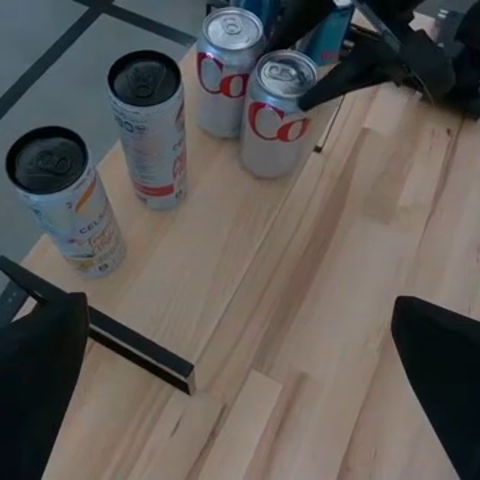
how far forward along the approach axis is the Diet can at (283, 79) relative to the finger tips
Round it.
0.30 m
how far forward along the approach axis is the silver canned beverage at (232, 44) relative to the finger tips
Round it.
0.32 m
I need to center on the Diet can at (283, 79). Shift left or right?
Right
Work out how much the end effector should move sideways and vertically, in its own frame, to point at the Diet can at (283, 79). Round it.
0.05 m right / 0.06 m up
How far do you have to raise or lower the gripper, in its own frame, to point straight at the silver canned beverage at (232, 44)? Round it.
0.09 m up
